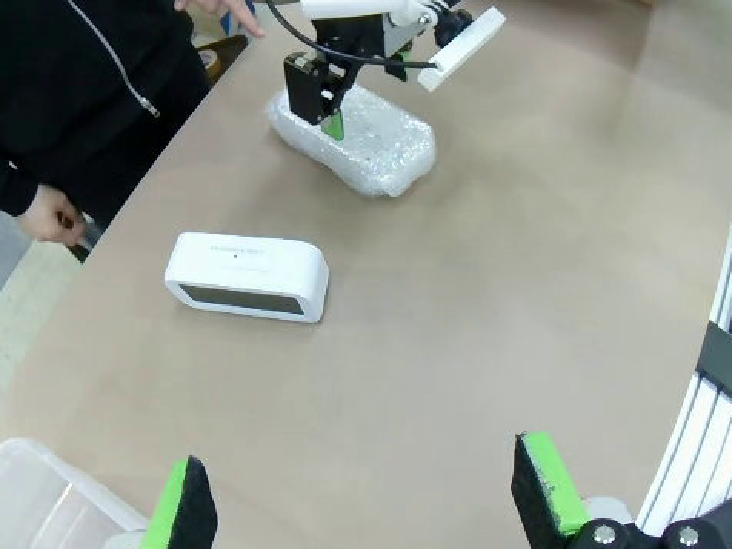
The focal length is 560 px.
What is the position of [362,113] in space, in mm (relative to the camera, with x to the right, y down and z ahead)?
(-3, -156, 522)

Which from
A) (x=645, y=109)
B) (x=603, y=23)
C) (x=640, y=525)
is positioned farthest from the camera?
(x=603, y=23)

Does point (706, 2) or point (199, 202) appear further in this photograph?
point (706, 2)

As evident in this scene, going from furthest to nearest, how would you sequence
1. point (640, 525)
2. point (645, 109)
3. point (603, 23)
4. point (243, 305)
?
point (603, 23) > point (645, 109) > point (640, 525) > point (243, 305)

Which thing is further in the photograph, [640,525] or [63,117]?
[63,117]

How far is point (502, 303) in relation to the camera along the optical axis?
487 mm

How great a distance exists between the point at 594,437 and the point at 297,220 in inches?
13.44

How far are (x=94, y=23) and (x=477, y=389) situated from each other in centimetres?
57.3

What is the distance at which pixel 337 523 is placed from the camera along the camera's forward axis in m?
0.426

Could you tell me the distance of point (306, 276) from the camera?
443 millimetres

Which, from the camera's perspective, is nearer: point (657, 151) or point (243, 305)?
point (243, 305)

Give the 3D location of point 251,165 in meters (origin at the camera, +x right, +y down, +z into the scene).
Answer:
(-0.121, -0.117, 0.576)

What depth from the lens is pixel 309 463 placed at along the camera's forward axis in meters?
0.448

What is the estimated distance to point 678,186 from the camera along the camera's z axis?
0.514m

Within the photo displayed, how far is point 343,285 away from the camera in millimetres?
510

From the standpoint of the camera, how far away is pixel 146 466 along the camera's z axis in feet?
1.504

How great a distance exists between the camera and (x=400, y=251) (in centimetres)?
51.8

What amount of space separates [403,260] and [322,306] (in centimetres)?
8.9

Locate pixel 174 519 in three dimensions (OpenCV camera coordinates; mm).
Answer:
(-43, 55, 112)

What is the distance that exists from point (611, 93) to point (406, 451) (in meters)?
0.445

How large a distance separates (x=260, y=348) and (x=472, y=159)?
0.279 metres

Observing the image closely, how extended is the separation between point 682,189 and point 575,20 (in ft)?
0.852

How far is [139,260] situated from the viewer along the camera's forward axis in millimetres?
546
